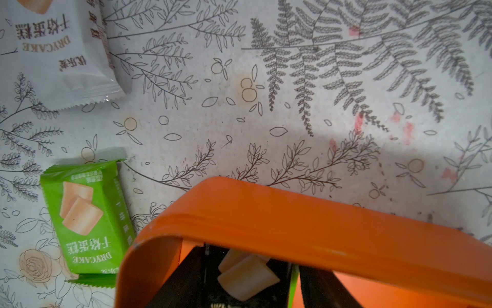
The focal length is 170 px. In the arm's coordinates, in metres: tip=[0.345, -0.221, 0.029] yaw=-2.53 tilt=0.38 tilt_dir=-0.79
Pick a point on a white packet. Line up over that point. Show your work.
White packet: at (53, 53)
Where the gripper would land: (248, 252)
Gap right in the picture ≈ -0.109 m
Gap up in the picture ≈ 0.103 m
Picture right, in the arm's axes = (cos(yaw), sin(yaw)) = (cos(-2.53), sin(-2.53)) = (-0.819, -0.574)
Picture up, in the arm's axes = (-sin(yaw), cos(yaw)) = (0.574, -0.819)
Move = gap right · picture right + gap up · picture up = -0.109 · (-0.819, -0.574) + 0.103 · (0.574, -0.819) = (0.148, -0.022) m
Target = tip + move = (0.345, -0.221) + (0.148, -0.022) = (0.493, -0.243) m
Length of the move = √(0.148² + (-0.022)²) = 0.150 m
Lined up to begin with (within 0.02 m)? 0.150 ≥ 0.02, so no
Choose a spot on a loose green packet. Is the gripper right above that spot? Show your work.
Loose green packet: at (88, 216)
Where the gripper would land: (248, 252)
Gap right in the picture ≈ -0.099 m
Gap up in the picture ≈ 0.014 m
Picture right, in the arm's axes = (cos(yaw), sin(yaw)) = (cos(-2.53), sin(-2.53)) = (-0.819, -0.574)
Picture up, in the arm's axes = (-sin(yaw), cos(yaw)) = (0.574, -0.819)
Move = gap right · picture right + gap up · picture up = -0.099 · (-0.819, -0.574) + 0.014 · (0.574, -0.819) = (0.089, 0.045) m
Target = tip + move = (0.345, -0.221) + (0.089, 0.045) = (0.434, -0.176) m
Length of the move = √(0.089² + 0.045²) = 0.100 m
Lined up (within 0.02 m)? 0.100 ≥ 0.02, so no
